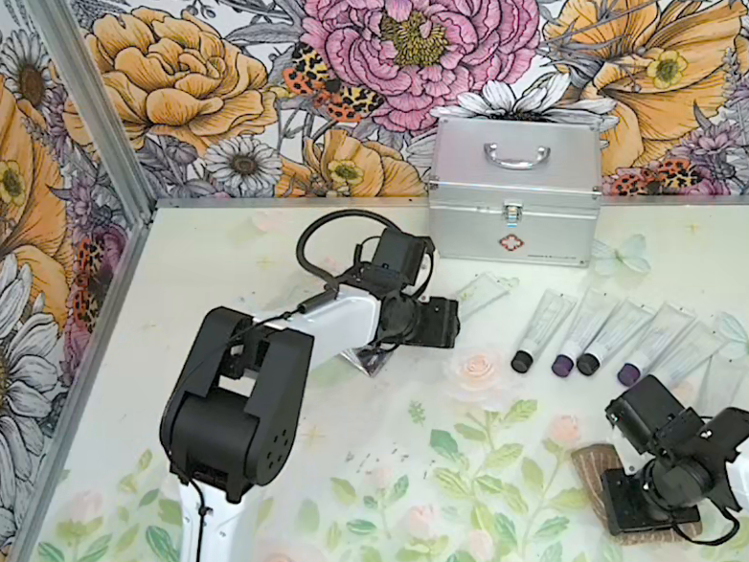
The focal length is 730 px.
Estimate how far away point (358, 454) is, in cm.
94.4
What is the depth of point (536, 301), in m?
1.11
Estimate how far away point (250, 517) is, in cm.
59.4
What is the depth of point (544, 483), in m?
0.92
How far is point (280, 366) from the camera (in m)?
0.58
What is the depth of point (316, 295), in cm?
69.2
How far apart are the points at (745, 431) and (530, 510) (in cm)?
34.8
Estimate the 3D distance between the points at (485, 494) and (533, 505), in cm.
6.1
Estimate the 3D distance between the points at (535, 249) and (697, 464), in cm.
54.4
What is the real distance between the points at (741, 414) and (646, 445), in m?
0.11
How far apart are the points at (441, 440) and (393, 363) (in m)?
0.14
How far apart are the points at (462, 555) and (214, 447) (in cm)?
39.8
